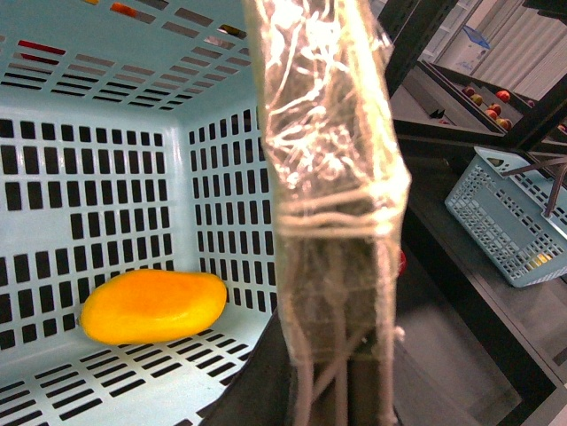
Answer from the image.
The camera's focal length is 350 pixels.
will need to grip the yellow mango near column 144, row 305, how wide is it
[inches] 2.5 inches
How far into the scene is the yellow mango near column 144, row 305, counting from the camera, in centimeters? 28.6 centimeters
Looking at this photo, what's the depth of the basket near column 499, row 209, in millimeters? 939 millimeters
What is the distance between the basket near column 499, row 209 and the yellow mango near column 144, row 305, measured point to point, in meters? 0.955 meters
